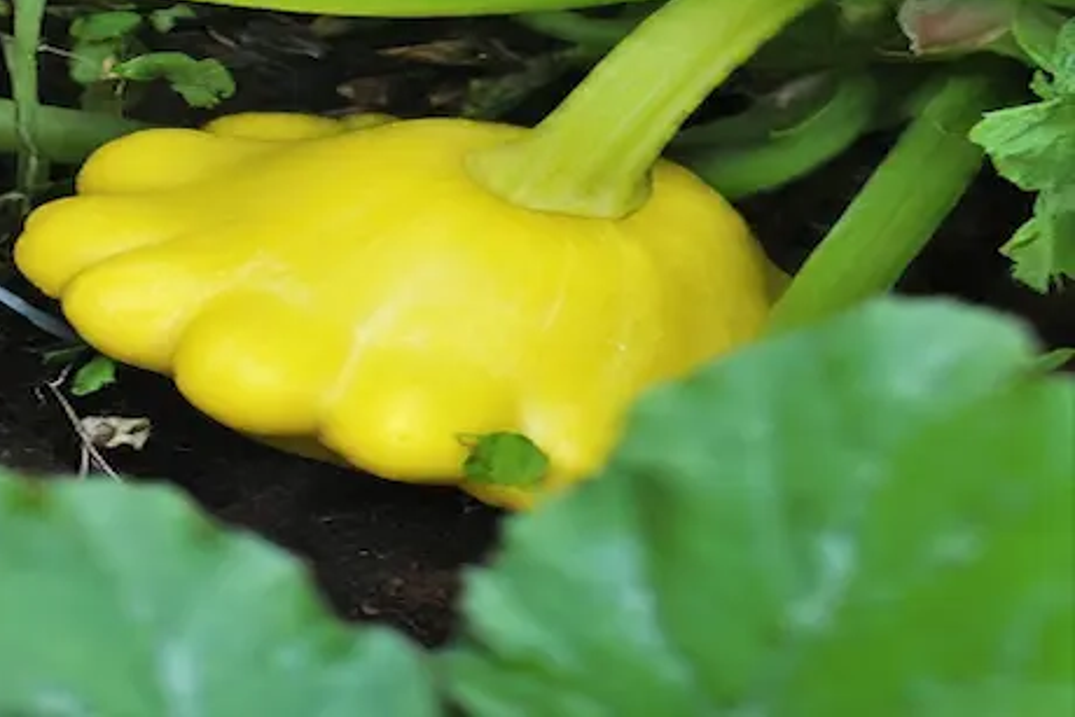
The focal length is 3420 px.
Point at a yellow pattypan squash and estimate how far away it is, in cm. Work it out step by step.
Location: (389, 290)
Opposite edges: (17, 248), (753, 332)
Size in pixels = √((753 − 17)² + (332 − 248)²) = 741 px
True size ≈ 13.2 cm
Distance from the camera = focal length × true size / size in pixels = 3420 × 13.2 / 741 = 60.9 cm
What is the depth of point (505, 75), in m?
0.71
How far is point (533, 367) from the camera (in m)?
0.60
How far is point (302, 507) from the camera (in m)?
0.61
